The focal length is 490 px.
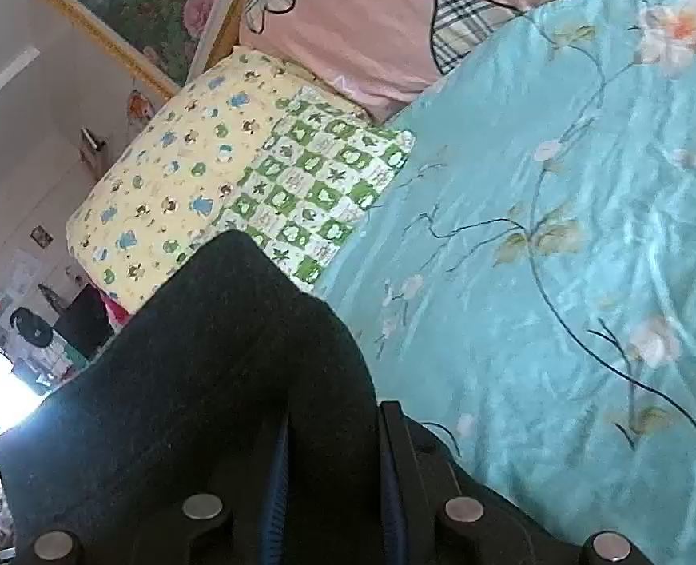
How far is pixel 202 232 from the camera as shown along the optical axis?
30.53 inches

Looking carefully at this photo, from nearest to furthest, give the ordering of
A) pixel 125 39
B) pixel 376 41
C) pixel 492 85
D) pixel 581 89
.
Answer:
1. pixel 581 89
2. pixel 492 85
3. pixel 376 41
4. pixel 125 39

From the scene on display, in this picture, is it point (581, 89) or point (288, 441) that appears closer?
point (288, 441)

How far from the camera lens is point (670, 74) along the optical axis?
297mm

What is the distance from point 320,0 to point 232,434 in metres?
0.71

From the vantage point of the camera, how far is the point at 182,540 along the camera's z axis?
7.0 cm

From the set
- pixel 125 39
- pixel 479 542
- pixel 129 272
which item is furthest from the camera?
pixel 125 39

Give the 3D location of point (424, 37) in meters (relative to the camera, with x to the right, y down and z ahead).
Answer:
(0.109, -0.342, 0.623)

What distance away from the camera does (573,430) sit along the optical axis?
21.0 centimetres

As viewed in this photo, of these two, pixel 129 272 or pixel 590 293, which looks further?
pixel 129 272

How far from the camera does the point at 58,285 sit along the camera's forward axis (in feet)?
9.29

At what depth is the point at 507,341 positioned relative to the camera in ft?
0.96

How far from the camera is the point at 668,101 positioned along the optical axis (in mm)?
288

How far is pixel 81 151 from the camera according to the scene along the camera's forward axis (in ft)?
9.14

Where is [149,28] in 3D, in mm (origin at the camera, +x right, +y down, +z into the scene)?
(-639, -831, 1354)

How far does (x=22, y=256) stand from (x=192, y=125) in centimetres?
268.0

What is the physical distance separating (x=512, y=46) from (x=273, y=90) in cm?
44.9

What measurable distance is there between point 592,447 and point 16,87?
9.320 feet

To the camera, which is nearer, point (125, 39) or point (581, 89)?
point (581, 89)

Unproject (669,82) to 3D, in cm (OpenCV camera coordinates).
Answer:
(24.8, -15.3, 29.6)

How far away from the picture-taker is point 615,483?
166 mm

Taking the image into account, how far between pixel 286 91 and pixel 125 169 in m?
0.33

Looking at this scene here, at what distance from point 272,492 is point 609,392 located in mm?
182
